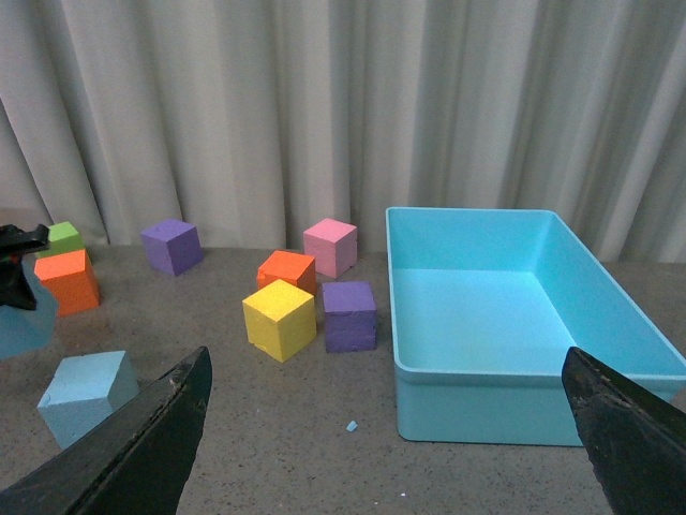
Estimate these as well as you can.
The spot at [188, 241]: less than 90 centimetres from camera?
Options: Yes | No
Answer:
Yes
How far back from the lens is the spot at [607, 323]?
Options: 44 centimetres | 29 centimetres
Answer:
44 centimetres
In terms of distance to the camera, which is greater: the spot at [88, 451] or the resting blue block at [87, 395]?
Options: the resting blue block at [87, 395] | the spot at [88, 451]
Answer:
the resting blue block at [87, 395]
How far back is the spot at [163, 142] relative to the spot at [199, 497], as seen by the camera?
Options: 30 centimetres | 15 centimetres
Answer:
30 centimetres
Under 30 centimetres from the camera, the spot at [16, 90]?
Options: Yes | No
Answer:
No
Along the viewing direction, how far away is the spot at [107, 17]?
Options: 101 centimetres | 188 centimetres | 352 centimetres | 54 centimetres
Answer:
54 centimetres
